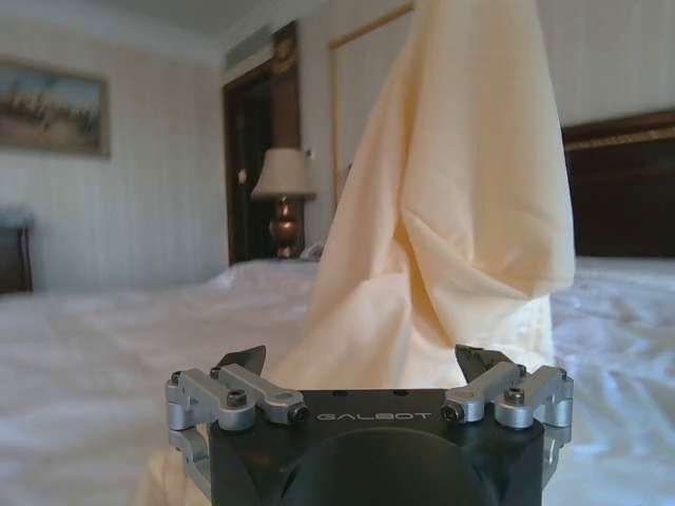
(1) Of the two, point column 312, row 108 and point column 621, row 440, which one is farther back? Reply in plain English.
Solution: Point column 312, row 108 is further.
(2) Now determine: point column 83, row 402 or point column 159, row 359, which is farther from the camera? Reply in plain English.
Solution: Point column 159, row 359 is more distant.
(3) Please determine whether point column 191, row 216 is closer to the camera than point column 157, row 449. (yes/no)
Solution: no
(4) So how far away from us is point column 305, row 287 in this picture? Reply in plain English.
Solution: It's roughly 52.3 in from the lens.
